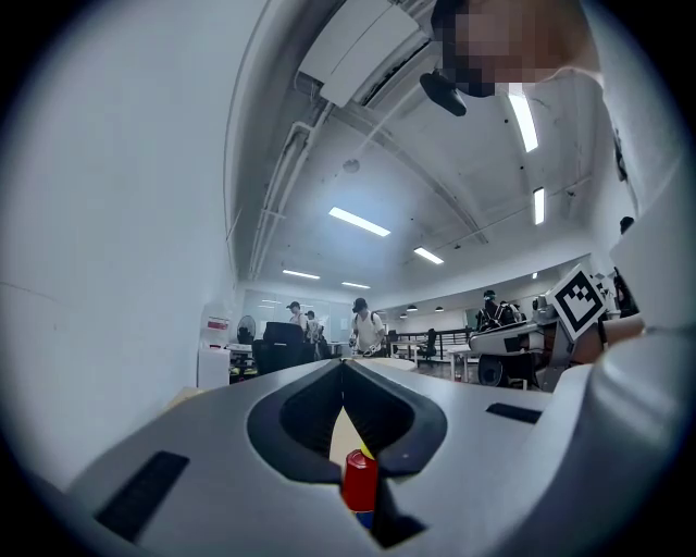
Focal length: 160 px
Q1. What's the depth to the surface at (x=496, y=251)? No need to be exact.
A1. ~375 centimetres

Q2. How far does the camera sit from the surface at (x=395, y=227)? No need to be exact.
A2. ~397 centimetres

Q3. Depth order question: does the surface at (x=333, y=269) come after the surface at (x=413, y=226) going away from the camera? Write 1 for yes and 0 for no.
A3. 1

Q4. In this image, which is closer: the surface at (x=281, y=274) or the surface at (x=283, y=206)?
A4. the surface at (x=283, y=206)

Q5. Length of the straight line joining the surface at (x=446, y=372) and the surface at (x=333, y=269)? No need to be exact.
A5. ~493 centimetres

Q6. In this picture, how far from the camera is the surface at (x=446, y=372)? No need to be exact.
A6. ~346 centimetres

